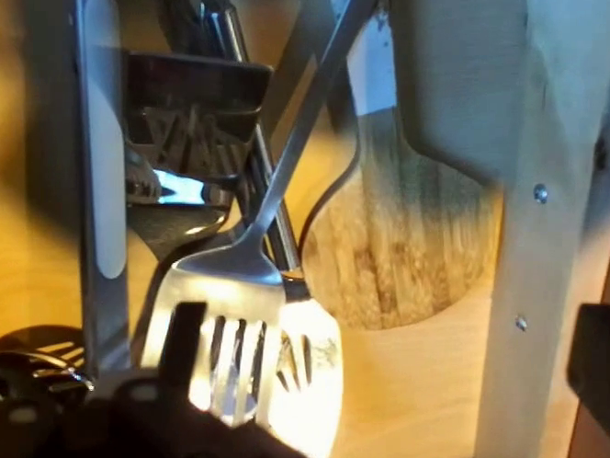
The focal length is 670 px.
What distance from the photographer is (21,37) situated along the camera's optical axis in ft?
0.91

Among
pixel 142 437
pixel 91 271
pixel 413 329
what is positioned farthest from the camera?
pixel 413 329

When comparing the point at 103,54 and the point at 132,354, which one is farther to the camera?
the point at 132,354

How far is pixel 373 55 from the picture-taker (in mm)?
309

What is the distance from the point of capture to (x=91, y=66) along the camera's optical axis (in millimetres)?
259

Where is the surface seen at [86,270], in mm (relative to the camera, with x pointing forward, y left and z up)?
(301, 100, -19)

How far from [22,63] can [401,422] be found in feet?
0.97

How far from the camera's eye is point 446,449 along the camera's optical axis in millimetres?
437

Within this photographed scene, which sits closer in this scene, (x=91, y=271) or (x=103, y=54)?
(x=103, y=54)

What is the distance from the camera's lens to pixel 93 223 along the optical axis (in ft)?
0.93

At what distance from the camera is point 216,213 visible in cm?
32.5

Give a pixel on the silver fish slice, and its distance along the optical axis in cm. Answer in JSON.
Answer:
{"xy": [228, 291], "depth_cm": 34.1}

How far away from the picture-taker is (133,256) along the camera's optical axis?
1.076 feet

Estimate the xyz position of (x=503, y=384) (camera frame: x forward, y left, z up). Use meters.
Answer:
(0.390, -0.113, -0.089)

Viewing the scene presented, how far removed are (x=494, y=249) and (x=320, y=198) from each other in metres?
0.11

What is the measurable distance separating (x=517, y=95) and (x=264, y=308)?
0.536ft

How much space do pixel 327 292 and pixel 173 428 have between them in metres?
0.26

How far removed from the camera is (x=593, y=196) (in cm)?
29.2
